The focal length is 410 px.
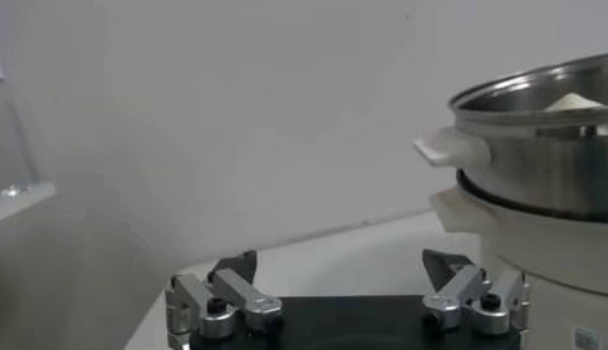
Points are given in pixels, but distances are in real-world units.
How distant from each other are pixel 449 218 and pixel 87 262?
65.7 cm

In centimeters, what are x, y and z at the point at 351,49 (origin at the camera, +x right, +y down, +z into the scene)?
(7.5, -19.8, 64.1)

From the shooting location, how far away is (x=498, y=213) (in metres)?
0.31

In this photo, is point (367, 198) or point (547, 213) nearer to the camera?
point (547, 213)

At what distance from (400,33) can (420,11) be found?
0.144ft

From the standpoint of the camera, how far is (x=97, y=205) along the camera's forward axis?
71.6 centimetres

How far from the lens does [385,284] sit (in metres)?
0.52

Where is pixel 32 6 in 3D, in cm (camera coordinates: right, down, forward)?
(-41.2, -25.5, 62.6)

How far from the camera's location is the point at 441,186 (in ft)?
2.29

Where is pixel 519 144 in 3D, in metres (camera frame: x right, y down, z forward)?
(0.146, -0.020, 0.273)

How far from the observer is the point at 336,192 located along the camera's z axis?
2.313ft

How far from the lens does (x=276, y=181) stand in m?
0.70

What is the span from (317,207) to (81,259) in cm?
42.8

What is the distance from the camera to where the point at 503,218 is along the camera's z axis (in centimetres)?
30.9

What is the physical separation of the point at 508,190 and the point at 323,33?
426mm

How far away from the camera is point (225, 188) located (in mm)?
706

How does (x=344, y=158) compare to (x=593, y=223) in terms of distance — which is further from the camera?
(x=344, y=158)

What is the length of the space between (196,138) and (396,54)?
0.35m

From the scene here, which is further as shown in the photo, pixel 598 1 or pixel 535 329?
pixel 598 1

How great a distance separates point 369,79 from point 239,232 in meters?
0.34

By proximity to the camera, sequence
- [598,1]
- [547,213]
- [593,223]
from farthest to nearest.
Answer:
[598,1] > [547,213] > [593,223]

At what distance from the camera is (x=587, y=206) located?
0.813 ft

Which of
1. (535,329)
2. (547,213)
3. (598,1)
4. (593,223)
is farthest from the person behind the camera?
(598,1)
